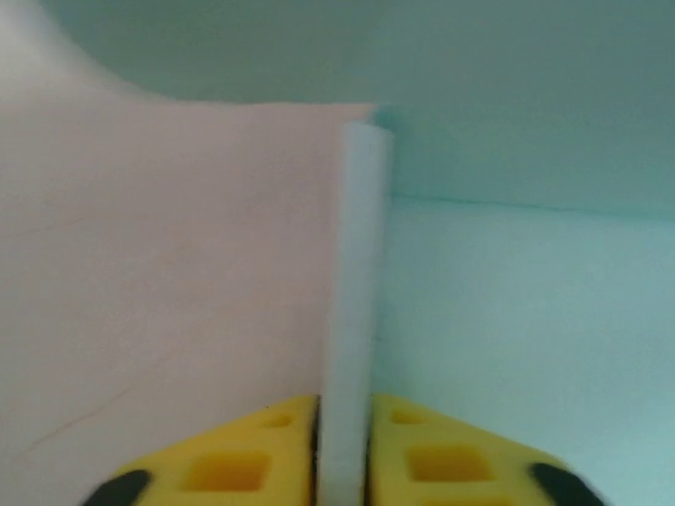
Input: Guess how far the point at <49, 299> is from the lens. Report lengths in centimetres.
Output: Looks like 11.2 centimetres.
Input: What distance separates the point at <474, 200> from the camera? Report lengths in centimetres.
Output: Roughly 10.9 centimetres from the viewpoint.
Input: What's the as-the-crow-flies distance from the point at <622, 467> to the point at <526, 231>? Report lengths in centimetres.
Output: About 5.3 centimetres, straight-line.
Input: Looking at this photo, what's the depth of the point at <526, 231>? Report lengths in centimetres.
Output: It's about 10.7 centimetres away.
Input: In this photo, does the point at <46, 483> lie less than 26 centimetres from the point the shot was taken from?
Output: yes
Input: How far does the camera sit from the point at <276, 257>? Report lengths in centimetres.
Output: It's about 11.1 centimetres away.
